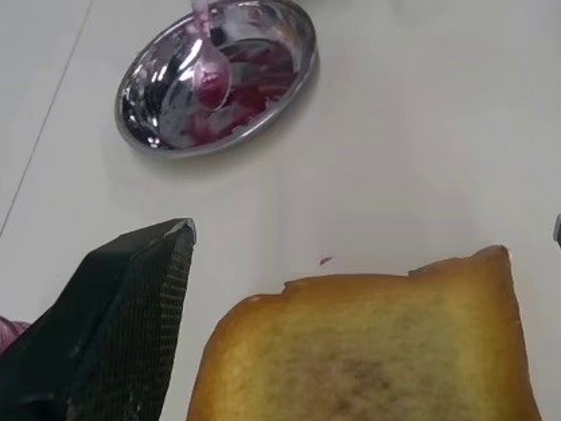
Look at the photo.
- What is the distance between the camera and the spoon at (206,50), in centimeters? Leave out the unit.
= 37.1
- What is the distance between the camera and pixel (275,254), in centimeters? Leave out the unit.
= 27.3
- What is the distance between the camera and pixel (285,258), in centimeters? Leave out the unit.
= 26.9
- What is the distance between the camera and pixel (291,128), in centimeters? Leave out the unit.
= 31.4
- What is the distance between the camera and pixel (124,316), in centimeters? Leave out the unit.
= 7.1
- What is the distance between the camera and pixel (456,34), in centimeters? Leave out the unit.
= 30.3
